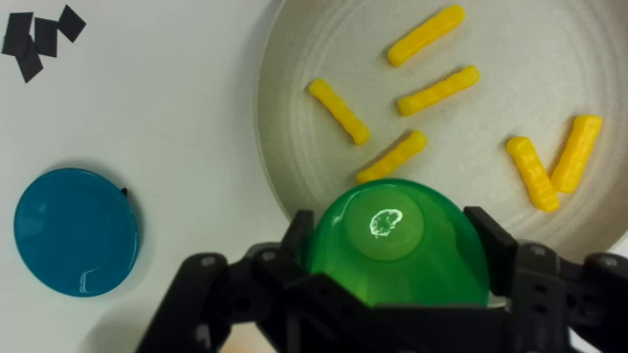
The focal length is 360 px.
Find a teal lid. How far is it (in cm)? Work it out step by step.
Pixel: (76, 232)
Edges: (15, 207), (139, 257)
Apparent size = sqrt((139 - 15)**2 + (257 - 207)**2) = 134 px
Actual size ~ 10.1 cm
Depth = focal length * actual size / apparent size = 360 * 10.1 / 134 = 27.1 cm
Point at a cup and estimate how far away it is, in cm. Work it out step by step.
Pixel: (417, 274)
Edges: (313, 242), (480, 242)
Apparent size = 480 - 313 = 167 px
Actual size ~ 6.5 cm
Depth = focal length * actual size / apparent size = 360 * 6.5 / 167 = 14.0 cm
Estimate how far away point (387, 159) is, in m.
0.24
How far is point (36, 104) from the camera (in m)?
0.27
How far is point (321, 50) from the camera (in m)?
0.24
